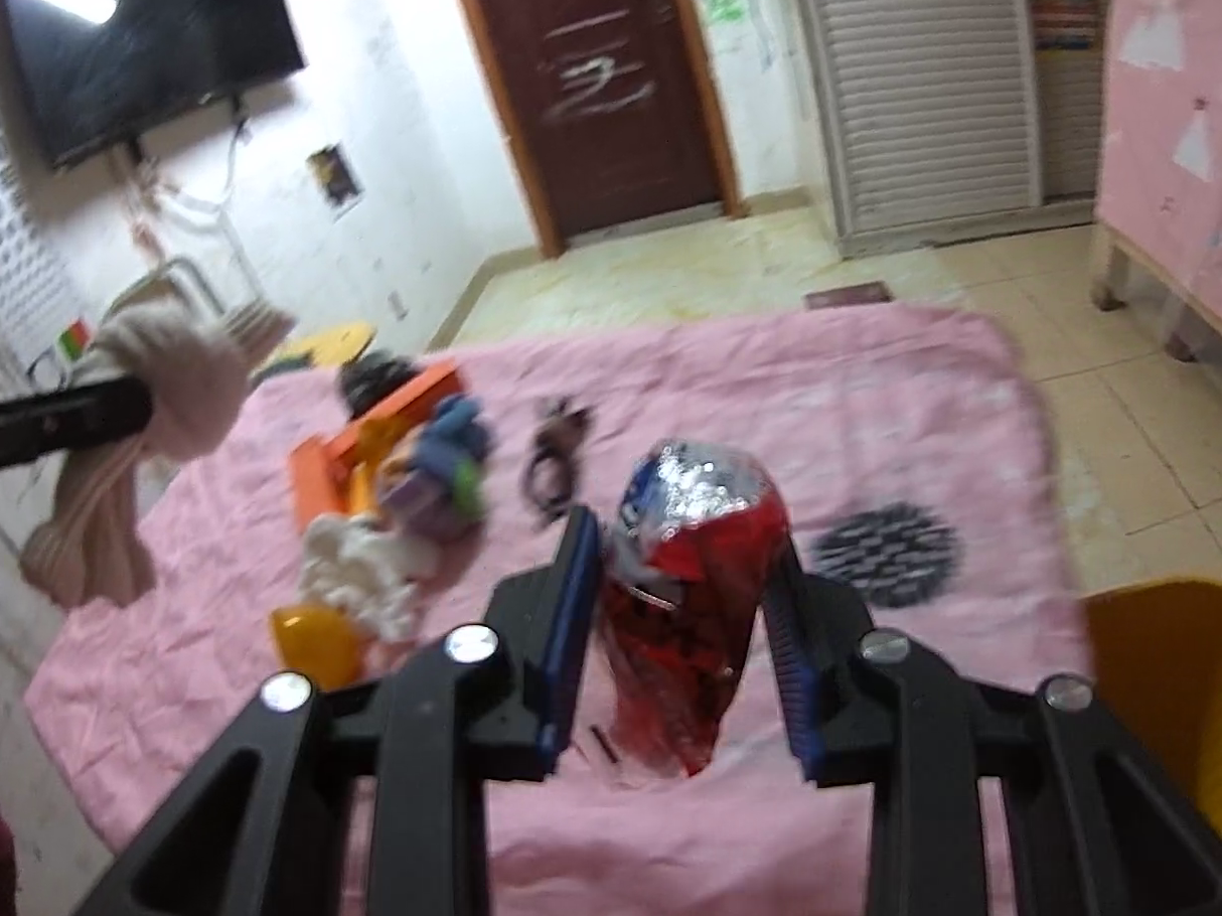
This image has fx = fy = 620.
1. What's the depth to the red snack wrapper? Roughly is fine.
Approx. 95 millimetres
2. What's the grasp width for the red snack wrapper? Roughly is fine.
Approx. 26 millimetres
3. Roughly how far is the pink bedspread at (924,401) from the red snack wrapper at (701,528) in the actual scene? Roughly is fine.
Approx. 204 millimetres
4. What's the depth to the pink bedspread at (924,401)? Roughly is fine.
Approx. 266 millimetres
